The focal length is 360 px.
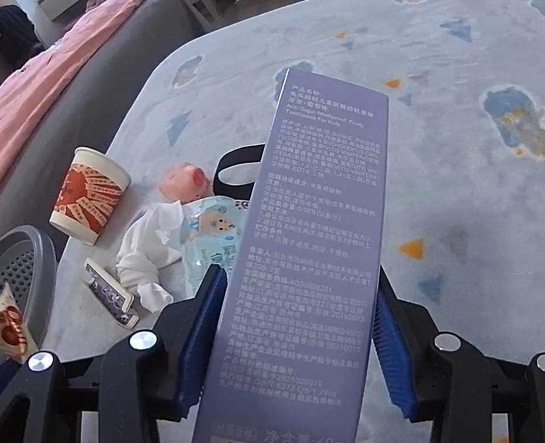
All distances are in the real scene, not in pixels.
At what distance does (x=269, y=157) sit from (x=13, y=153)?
26.21 inches

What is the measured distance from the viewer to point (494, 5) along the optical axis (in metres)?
0.318

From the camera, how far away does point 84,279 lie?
1.033ft

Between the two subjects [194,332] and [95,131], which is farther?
[95,131]

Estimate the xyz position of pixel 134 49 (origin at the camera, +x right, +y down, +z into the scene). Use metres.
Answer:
(-0.377, -0.443, 0.820)

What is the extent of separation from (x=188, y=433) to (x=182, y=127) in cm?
32.2

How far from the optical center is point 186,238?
245mm

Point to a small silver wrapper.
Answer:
[112, 295]

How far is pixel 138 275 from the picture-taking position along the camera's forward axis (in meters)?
0.256

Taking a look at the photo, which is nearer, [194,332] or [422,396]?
[422,396]

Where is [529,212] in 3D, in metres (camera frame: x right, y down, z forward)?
(0.164, -0.002, 0.186)

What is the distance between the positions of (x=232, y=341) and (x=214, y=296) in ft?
0.050

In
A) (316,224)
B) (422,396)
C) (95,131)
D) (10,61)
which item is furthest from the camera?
(10,61)

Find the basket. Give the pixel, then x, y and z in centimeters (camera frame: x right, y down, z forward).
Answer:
(45, 260), at (-25.3, 5.0, 34.0)

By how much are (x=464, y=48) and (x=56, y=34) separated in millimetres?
2885

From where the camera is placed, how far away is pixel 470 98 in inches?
10.11

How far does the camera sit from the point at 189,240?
9.57 inches

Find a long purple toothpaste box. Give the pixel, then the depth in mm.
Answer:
[295, 260], 102 mm

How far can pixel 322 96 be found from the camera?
0.129m

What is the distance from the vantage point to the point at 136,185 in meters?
0.368
